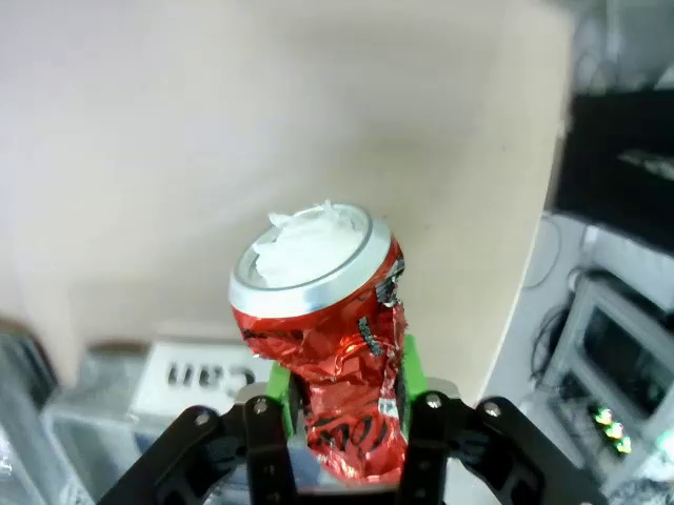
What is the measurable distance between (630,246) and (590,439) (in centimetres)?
75.0

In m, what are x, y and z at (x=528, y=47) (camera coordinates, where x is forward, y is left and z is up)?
(0.222, -0.138, 0.153)

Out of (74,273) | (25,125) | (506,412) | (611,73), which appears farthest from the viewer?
(611,73)

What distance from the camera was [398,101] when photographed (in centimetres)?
23.6

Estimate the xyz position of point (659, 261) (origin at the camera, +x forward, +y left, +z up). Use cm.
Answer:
(92.9, -105.5, -0.5)

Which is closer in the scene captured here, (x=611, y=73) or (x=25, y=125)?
(x=25, y=125)

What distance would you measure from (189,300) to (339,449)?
19.3cm

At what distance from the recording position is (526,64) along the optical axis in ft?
0.746

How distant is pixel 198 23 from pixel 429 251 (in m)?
0.232

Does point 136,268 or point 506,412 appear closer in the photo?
point 506,412

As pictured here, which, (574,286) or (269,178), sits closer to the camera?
(269,178)

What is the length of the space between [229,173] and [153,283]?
0.109m

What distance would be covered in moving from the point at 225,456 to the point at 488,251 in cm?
25.0

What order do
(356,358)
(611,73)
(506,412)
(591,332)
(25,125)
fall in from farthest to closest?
(591,332)
(611,73)
(25,125)
(356,358)
(506,412)

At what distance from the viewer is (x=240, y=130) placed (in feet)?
0.780

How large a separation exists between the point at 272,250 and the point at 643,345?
1.349m

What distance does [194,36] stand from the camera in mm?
208

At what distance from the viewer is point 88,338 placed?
0.294m

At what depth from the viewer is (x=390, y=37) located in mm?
218

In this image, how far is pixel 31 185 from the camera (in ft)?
0.773

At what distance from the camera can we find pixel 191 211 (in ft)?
0.845

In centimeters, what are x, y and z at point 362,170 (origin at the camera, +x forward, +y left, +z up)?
(25.5, -1.7, 6.1)

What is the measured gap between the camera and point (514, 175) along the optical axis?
0.859 feet
